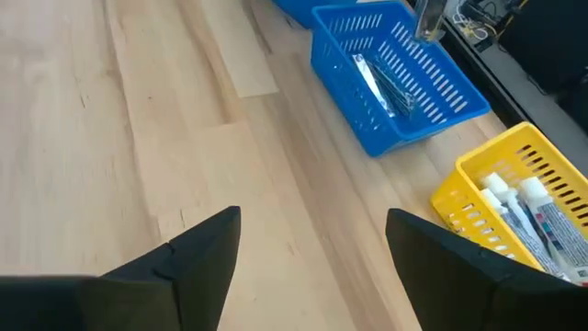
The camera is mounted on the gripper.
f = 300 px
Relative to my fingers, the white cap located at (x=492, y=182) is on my right.
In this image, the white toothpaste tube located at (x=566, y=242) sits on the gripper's right.
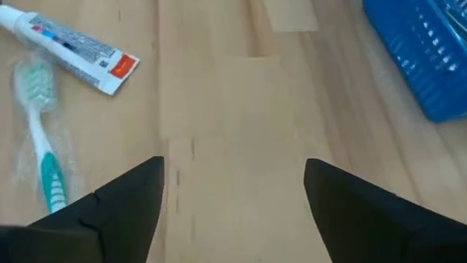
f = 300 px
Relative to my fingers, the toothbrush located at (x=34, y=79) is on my left.
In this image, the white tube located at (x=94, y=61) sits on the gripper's left.
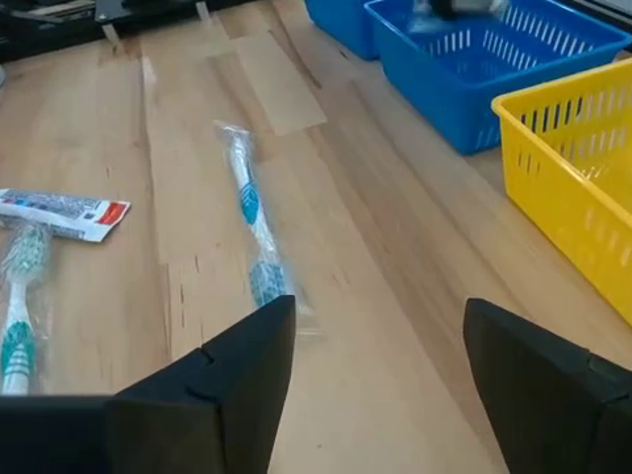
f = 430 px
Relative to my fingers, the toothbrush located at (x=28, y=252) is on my left.
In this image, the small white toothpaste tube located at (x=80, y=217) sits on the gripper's left.
